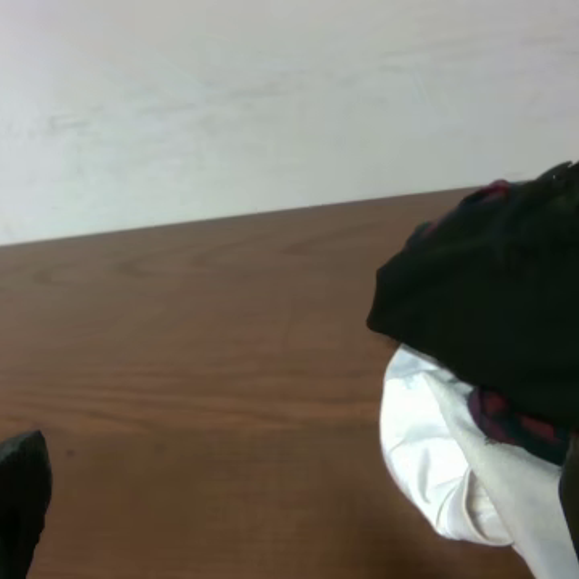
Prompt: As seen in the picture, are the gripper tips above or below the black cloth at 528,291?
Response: Below.

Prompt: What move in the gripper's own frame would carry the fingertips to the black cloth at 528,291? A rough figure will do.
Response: Right 12 cm, then down 4 cm, then forward 17 cm.

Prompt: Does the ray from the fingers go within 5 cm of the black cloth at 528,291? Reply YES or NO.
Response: NO.

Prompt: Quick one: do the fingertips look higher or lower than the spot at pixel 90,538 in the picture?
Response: Higher.

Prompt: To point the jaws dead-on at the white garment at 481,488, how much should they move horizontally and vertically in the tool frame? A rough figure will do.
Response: Right 8 cm, then down 12 cm.

